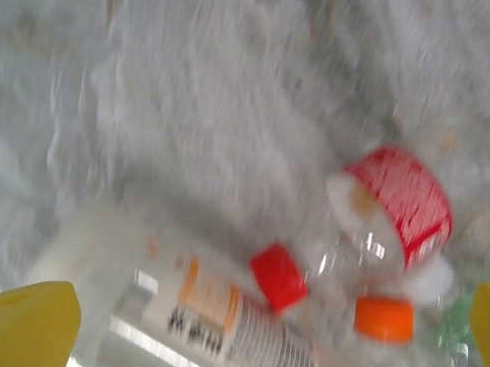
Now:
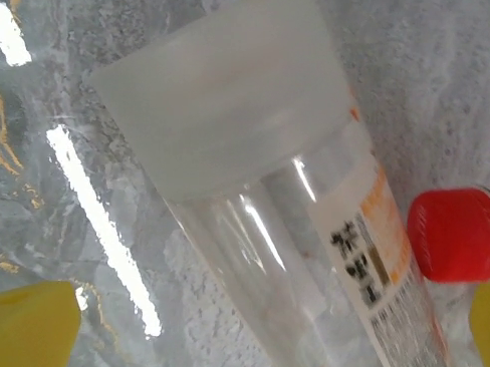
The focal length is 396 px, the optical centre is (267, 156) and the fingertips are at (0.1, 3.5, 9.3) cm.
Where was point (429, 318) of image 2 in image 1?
[280, 333]
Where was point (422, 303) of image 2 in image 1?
[267, 327]
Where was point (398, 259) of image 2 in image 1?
[227, 311]
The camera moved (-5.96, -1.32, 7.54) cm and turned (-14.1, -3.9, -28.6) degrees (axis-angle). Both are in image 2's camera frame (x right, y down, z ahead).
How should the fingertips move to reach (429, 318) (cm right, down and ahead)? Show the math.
Same point in image 1: (280, 333)
Lens distortion: small
Without the rotation = (280, 333) rotated by (14.1, 3.9, 28.6) degrees = (247, 221)
Shift in x = 247 - 429 = -182 px
Pixels from centre = 247 - 267 = -20 px
Depth = (focal length × move right - pixels from centre × move ahead) / shift = (396 × (-5.96) - (-20) × 7.54) / (-182) = (-2360.16 - (-150.8)) / (-182) = -2209.36 / (-182) = 12.1 cm
Right of the camera = (x - centre x) × depth / focal length = (429 - 267) × 12.1 / 396 = 5.0 cm
Down from the camera = (y - centre y) × depth / focal length = (318 - 156) × 12.1 / 396 = 5.0 cm
Offset = (right, down, depth) - fingertips = (5.0, 5.0, 12.1) - (0.1, 3.5, 9.3) = (4.9, 1.5, 2.8) cm
Between the fingers? no
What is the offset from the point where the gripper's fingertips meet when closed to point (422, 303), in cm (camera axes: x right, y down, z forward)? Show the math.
Same point in image 1: (267, 327)
Lens distortion: small
Without the rotation = (267, 327) rotated by (14.1, 3.9, 28.6) degrees = (239, 211)
Shift in x = 239 - 422 = -183 px
Pixels from centre = 239 - 267 = -28 px
Depth = (focal length × move right - pixels from centre × move ahead) / shift = (396 × (-5.96) - (-28) × 7.54) / (-183) = (-2360.16 - (-211.12)) / (-183) = -2149.04 / (-183) = 11.7 cm
Right of the camera = (x - centre x) × depth / focal length = (422 - 267) × 11.7 / 396 = 4.6 cm
Down from the camera = (y - centre y) × depth / focal length = (303 - 156) × 11.7 / 396 = 4.3 cm
Offset = (right, down, depth) - fingertips = (4.6, 4.3, 11.7) - (0.1, 3.5, 9.3) = (4.5, 0.8, 2.4) cm
Between the fingers? no
